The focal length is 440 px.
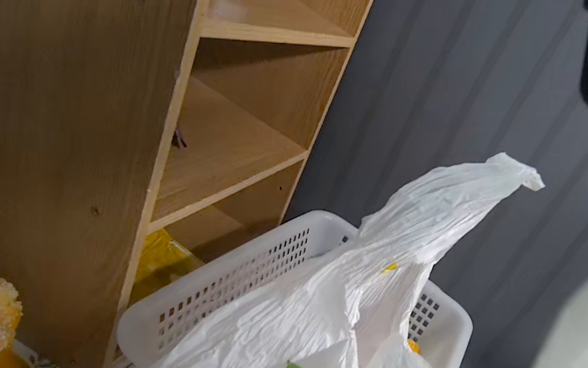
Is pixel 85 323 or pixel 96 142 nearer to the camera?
pixel 96 142

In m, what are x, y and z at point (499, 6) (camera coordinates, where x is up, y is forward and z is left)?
(0.202, 0.534, -0.253)

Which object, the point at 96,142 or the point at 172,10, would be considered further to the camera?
the point at 96,142

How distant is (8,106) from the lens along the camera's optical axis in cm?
38.7

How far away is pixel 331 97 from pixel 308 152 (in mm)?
81

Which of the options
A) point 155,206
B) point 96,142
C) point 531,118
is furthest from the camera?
point 531,118

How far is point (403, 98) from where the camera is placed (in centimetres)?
61.5

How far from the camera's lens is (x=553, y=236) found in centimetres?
55.8

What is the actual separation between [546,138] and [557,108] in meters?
0.037

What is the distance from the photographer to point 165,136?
0.339 m

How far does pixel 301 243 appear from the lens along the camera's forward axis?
23.94 inches

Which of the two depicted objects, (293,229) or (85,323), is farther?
(293,229)

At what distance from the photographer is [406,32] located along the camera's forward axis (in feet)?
1.947

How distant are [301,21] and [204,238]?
30.7 cm

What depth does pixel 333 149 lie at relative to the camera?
2.229 ft

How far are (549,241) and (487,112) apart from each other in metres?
0.193

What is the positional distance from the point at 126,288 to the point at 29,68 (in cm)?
15.8

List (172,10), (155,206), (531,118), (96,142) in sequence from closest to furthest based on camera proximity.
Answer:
(172,10) < (96,142) < (155,206) < (531,118)

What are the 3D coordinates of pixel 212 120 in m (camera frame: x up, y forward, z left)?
(0.067, 0.591, 0.088)

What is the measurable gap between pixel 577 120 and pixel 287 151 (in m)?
0.375

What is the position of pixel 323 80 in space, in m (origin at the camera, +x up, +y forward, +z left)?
(0.121, 0.603, -0.045)

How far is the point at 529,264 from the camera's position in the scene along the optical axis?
58.2 cm

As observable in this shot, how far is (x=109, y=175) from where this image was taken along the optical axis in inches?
14.34
